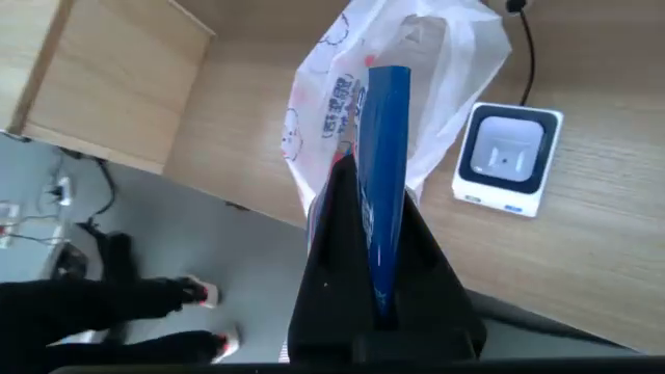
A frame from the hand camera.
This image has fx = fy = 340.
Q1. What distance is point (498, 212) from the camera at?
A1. 0.425 m

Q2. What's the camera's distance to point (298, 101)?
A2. 0.463 m

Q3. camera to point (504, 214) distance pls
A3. 0.422 m

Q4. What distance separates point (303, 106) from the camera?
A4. 0.471 m

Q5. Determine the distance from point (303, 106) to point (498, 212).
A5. 0.291 m

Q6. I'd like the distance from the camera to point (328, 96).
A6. 0.497 m

